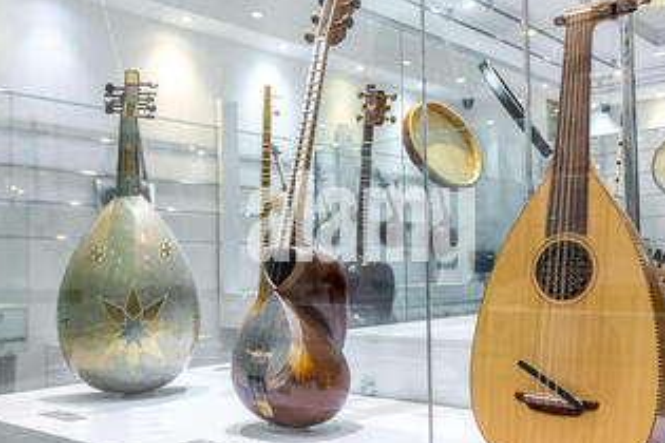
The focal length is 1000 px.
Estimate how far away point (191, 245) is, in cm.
272.4
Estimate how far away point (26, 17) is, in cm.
252.0
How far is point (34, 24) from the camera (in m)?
2.533
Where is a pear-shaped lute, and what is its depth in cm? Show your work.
Location: (129, 277)
Endpoints: (125, 391), (129, 70)
Apparent size = √((129 - 125)² + (391 - 70)²) = 321 px
Physical size ≈ 83.8 cm
Distance = focal length · physical size / apparent size = 1000 · 83.8 / 321 = 261.1 cm
